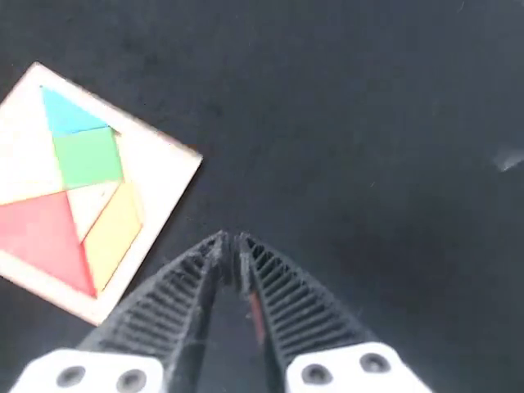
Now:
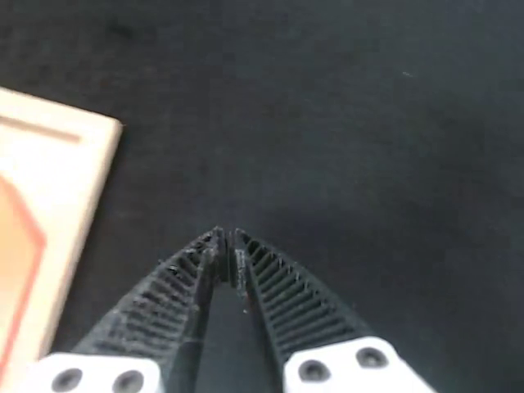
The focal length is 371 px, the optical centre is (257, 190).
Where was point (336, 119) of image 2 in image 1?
[328, 183]
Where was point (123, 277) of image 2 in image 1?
[178, 245]
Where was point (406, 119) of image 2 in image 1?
[371, 194]
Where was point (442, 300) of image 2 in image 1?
[361, 310]
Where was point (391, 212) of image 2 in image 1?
[345, 249]
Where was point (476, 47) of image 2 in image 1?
[428, 160]
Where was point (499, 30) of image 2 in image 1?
[447, 153]
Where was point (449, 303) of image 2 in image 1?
[365, 312]
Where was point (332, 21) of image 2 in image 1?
[343, 120]
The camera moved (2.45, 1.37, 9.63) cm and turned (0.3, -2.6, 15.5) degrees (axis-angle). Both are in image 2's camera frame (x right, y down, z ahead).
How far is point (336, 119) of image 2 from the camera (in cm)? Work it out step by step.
In image 1: (328, 183)
Lens distortion: small
With the camera's turn undone = (328, 183) rotated by (-0.3, 2.6, -15.5) degrees = (341, 164)
Parallax in y = 164 - 119 = 45 px
Pixels from centre = 164 - 190 = -26 px
Depth = (focal length * move down - pixels from centre * move ahead) / parallax = (371 * 1.37 - (-26) * 9.63) / 45 = (508.27 - (-250.38)) / 45 = 758.65 / 45 = 16.9 cm
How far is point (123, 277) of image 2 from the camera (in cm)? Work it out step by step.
In image 1: (178, 245)
Lens distortion: small
With the camera's turn undone = (178, 245) rotated by (-0.3, 2.6, -15.5) degrees = (213, 263)
Parallax in x = 213 - 123 = 90 px
Pixels from centre = 213 - 257 = -44 px
Depth = (focal length * move right - pixels from centre * move ahead) / parallax = (371 * 2.45 - (-44) * 9.63) / 90 = (908.95 - (-423.72)) / 90 = 1332.67 / 90 = 14.8 cm
